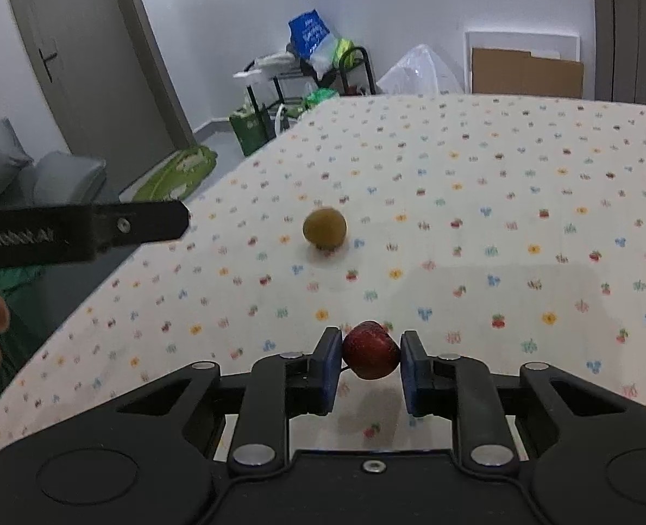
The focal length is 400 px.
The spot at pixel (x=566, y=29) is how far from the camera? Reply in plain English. In camera coordinates, the spot at pixel (x=566, y=29) has a depth of 1.110 meters.
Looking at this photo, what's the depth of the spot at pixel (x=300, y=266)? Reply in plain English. From where the picture was taken, the spot at pixel (x=300, y=266) is about 0.261 meters away.
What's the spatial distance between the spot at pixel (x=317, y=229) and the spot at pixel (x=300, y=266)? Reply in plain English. The actual distance between the spot at pixel (x=317, y=229) and the spot at pixel (x=300, y=266) is close to 0.026 meters.
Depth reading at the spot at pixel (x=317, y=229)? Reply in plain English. Measured from the camera, the spot at pixel (x=317, y=229) is 0.257 meters away.
